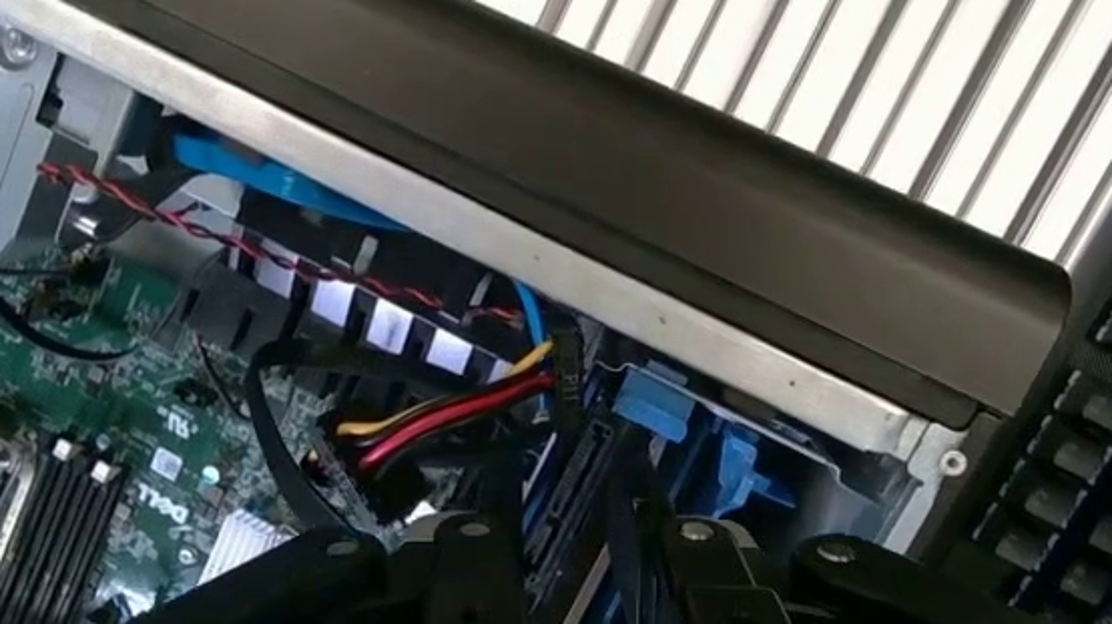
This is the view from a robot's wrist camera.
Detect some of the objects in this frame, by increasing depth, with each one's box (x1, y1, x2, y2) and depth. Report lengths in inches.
1. blue cable: [175, 132, 405, 231], 7.7 in
2. red black twisted cable: [38, 163, 522, 325], 8.0 in
3. blue cable: [512, 279, 546, 347], 8.7 in
4. black cable: [263, 339, 480, 397], 9.5 in

